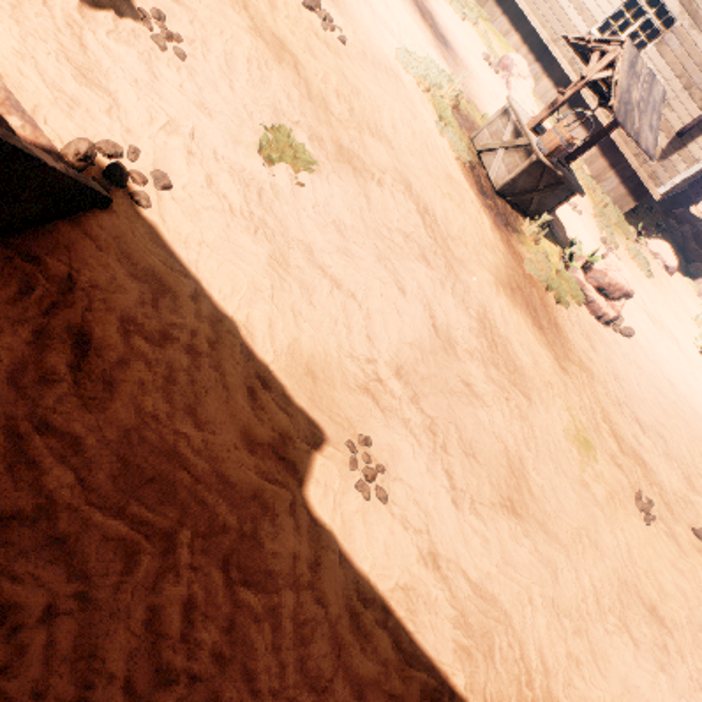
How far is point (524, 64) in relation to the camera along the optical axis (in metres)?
16.1

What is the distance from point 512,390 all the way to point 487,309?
1.07 meters

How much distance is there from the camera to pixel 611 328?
10.7 meters

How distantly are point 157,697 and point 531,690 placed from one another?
9.17ft

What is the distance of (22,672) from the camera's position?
1754 millimetres

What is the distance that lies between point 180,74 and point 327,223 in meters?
1.64

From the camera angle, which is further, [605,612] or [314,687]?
[605,612]

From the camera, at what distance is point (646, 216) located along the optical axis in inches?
876

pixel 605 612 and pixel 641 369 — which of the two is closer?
pixel 605 612

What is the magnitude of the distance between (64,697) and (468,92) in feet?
40.7

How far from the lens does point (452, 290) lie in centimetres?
619

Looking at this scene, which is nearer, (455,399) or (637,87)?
(455,399)

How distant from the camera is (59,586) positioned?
200 centimetres

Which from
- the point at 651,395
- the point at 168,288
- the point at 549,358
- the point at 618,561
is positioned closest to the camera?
the point at 168,288

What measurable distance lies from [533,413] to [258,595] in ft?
14.2

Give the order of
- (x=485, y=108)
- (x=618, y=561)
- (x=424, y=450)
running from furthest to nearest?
(x=485, y=108)
(x=618, y=561)
(x=424, y=450)

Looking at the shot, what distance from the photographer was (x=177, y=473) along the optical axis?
8.63 ft

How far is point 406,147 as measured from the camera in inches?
297

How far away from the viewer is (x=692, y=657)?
6143 mm

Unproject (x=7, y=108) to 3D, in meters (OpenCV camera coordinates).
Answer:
(-1.87, -1.31, 3.00)

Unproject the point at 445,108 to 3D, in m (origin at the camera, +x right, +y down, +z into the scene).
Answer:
(1.42, -3.80, 9.74)

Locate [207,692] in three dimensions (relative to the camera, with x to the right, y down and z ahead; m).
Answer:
(-0.61, 1.45, 2.20)

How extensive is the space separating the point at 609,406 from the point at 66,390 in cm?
777
